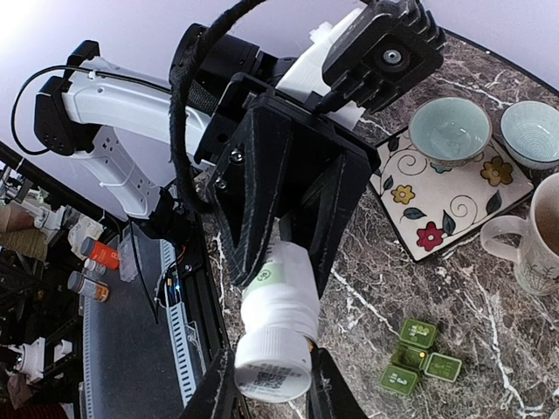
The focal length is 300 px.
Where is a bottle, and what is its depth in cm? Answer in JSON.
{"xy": [280, 307], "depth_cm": 9.4}
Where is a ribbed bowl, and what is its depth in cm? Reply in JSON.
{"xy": [522, 115], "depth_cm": 31.3}
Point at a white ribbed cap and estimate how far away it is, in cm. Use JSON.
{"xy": [272, 360], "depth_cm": 7.7}
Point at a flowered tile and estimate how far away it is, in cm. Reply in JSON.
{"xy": [435, 204], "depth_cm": 37.3}
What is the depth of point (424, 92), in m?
0.483
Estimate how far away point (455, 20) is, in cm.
49.4
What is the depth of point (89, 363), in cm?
61.0
